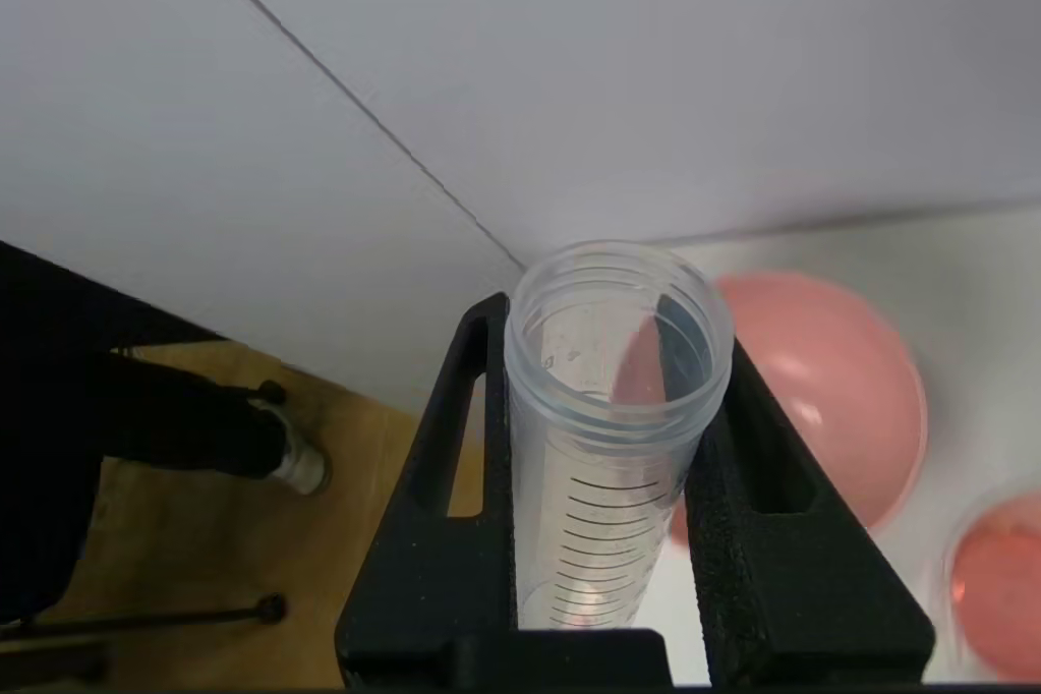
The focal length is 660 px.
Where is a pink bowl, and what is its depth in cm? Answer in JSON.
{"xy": [828, 353], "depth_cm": 35.1}
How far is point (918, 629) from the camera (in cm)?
6.4
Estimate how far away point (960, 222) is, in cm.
38.0
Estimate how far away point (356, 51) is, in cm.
31.5
